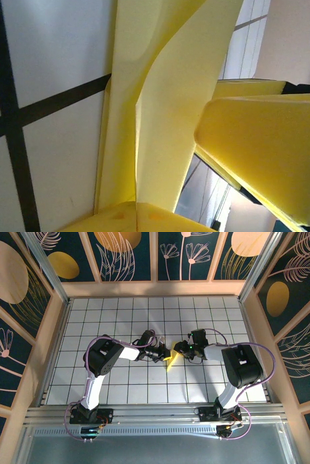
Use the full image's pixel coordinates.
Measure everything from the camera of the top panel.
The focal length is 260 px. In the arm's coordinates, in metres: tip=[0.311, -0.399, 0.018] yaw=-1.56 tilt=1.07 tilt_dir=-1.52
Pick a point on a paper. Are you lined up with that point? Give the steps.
Paper: pixel (164, 91)
Where the gripper would land if it went straight down: (111, 206)
Gap right in the picture ≈ 0.019 m
Gap up in the picture ≈ 0.041 m
Picture right, in the arm's axes = (cos(yaw), sin(yaw)) = (cos(-1.56), sin(-1.56)) = (0.011, -1.000)
Picture up, in the arm's axes = (-sin(yaw), cos(yaw)) = (1.000, 0.011)
Move = gap right × picture right + gap up × picture up = 0.019 × (0.011, -1.000) + 0.041 × (1.000, 0.011) = (0.041, -0.019) m
New position = tip + move = (0.311, -0.399) + (0.041, -0.019) = (0.352, -0.418) m
Distance to move = √(0.041² + (-0.019)²) = 0.045 m
Lined up (within 0.02 m)? 0.045 ≥ 0.02, so no
